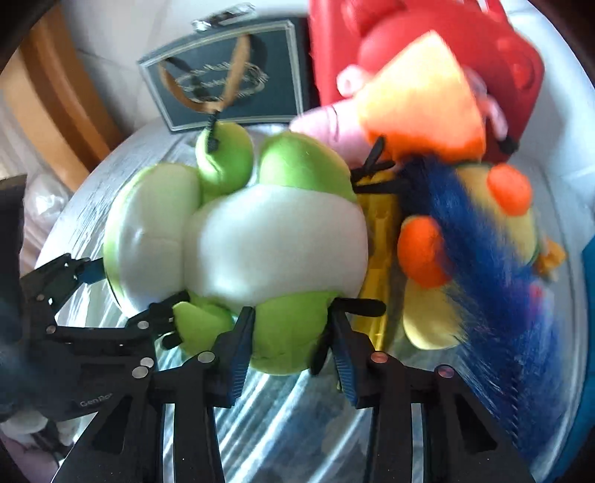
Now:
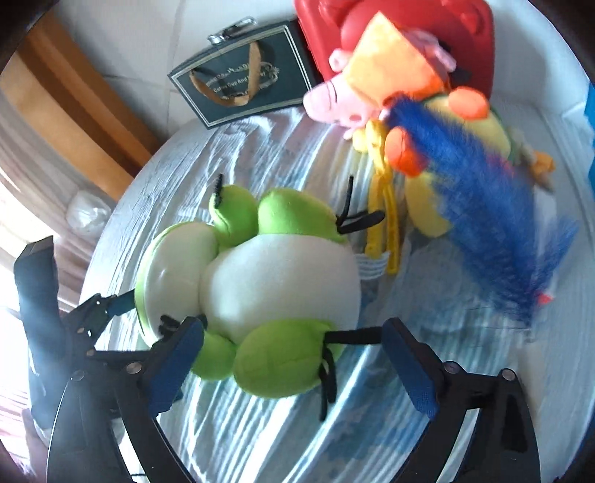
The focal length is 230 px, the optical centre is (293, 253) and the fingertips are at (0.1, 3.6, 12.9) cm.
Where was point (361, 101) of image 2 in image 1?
[370, 146]
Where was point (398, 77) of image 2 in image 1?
[432, 125]
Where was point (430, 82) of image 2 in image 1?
[471, 143]
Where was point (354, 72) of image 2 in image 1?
[373, 103]
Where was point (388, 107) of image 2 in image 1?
[405, 163]
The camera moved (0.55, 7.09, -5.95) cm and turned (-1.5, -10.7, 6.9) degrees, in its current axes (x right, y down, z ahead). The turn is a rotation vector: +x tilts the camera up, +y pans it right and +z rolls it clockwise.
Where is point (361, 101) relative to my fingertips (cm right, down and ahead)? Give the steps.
In image 1: (370, 146)
Lens distortion: too large to triangulate
Depth by eye ≈ 22.1 cm
Right of the camera ≈ 8.1 cm
Down from the camera ≈ -18.0 cm
From the fingertips = (right, down, depth) - fingertips = (8.1, -18.0, 22.1) - (0.1, 3.6, 12.9) = (8.0, -21.6, 9.2) cm
Would the fingertips close on that exact spot? no
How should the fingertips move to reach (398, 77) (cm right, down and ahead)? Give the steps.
In image 1: (432, 125)
Lens distortion: too large to triangulate
Depth by eye ≈ 16.6 cm
Right of the camera ≈ 10.8 cm
Down from the camera ≈ -18.2 cm
From the fingertips = (right, down, depth) - fingertips = (10.8, -18.2, 16.6) - (0.1, 3.6, 12.9) = (10.7, -21.8, 3.7) cm
Would the fingertips close on that exact spot? no
